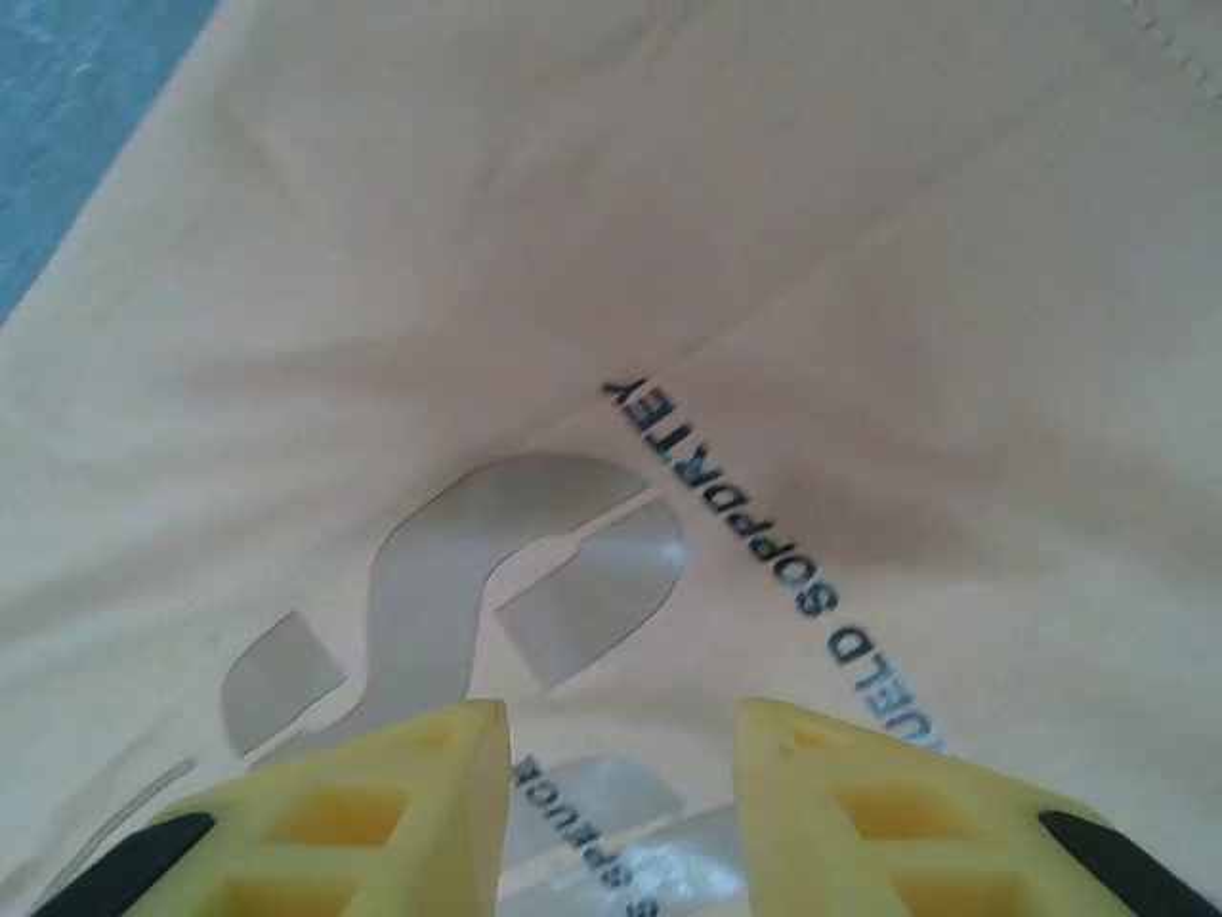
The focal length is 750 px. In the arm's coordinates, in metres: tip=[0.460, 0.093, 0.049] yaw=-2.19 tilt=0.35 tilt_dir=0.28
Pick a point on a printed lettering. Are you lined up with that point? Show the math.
Printed lettering: at (850, 644)
Spot straight below the gripper: (668, 634)
Error right in the image ≈ 0.027 m
Error up in the image ≈ 0.001 m
Image right, in the arm's axes = (cos(yaw), sin(yaw)) = (cos(-2.19), sin(-2.19)) = (-0.580, -0.814)
Image up, in the arm's axes = (-sin(yaw), cos(yaw)) = (0.814, -0.580)
Move = error right × image right + error up × image up = 0.027 × (-0.580, -0.814) + 0.001 × (0.814, -0.580) = (-0.015, -0.023) m
Goal = tip + move = (0.460, 0.093) + (-0.015, -0.023) = (0.445, 0.070) m
Distance to move = √((-0.015)² + (-0.023)²) = 0.027 m
Lined up (within 0.02 m)? 0.027 ≥ 0.02, so no
